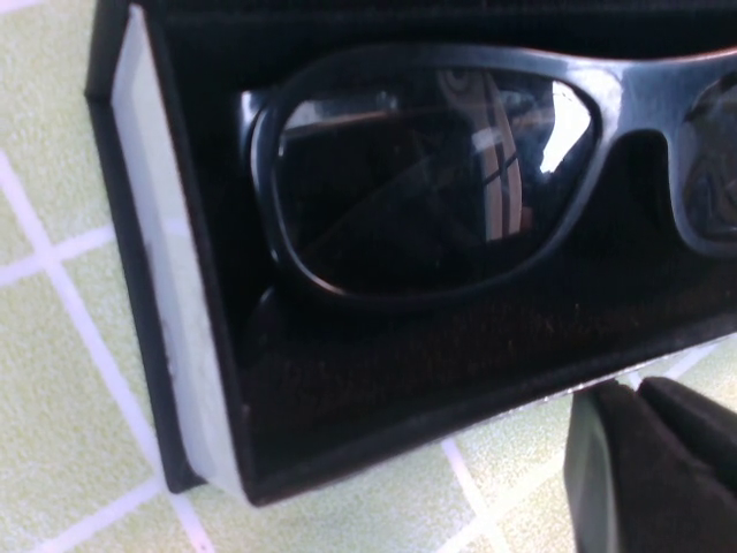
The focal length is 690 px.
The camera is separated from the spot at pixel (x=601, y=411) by 9.9 cm.
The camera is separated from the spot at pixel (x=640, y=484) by 7.9 cm.
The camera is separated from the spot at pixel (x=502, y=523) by 13.0 cm.
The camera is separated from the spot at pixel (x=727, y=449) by 8.7 cm.
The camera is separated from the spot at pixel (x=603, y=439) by 9.3 cm.
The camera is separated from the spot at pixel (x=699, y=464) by 8.5 cm.
